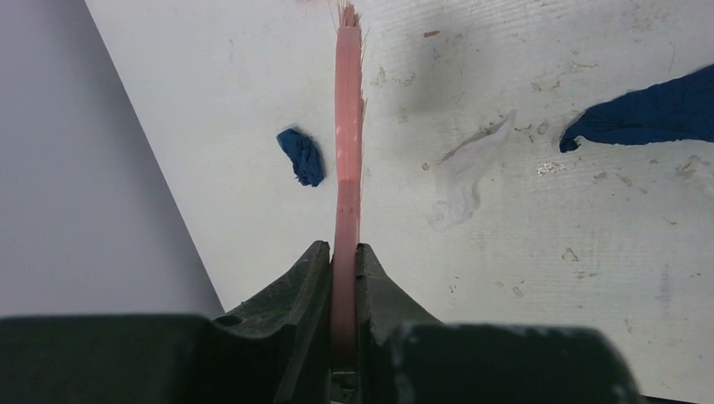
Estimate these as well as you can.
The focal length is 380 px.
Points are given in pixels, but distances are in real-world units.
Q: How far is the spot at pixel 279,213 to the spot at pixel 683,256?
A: 0.38m
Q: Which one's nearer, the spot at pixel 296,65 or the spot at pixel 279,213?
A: the spot at pixel 296,65
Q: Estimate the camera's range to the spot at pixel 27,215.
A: 0.41m
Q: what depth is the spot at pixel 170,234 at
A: 0.55m
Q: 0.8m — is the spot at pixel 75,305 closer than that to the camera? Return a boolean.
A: true
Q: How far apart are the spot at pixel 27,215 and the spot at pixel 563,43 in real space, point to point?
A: 0.54m
